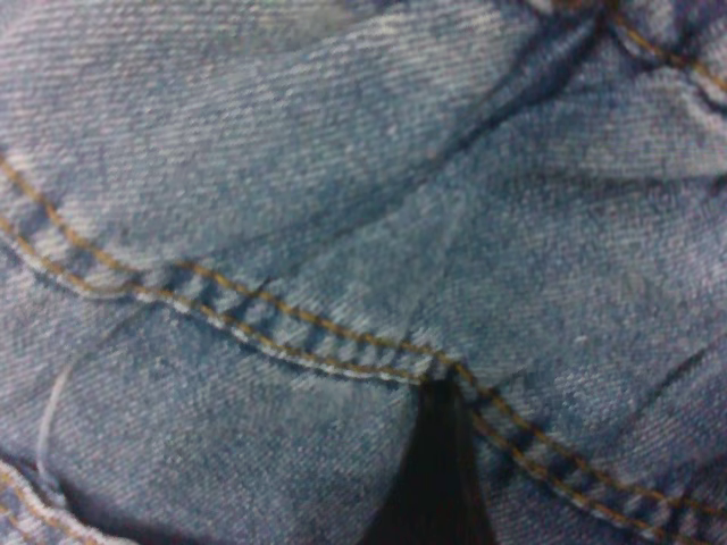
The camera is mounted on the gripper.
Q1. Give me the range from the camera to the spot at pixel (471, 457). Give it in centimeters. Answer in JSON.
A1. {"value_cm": 9.9}

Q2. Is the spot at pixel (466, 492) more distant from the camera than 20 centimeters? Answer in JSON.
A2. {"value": false}

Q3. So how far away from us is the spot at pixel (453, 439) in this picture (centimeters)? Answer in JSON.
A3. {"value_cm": 10.4}

